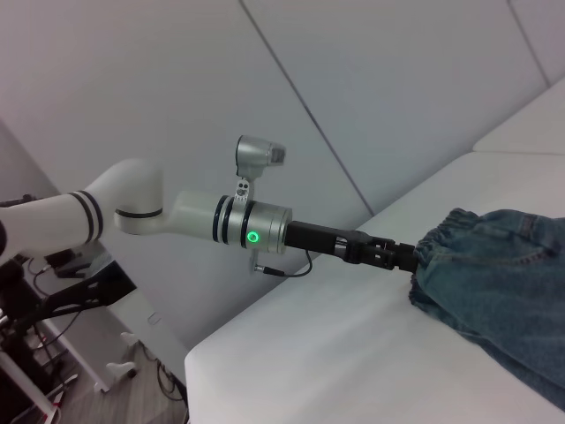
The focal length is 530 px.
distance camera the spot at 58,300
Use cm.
144.1

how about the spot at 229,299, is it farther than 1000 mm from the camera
No

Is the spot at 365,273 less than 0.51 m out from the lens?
No

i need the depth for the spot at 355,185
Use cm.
85.7

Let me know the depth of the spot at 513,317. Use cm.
44.8

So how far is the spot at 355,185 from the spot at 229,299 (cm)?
27.1

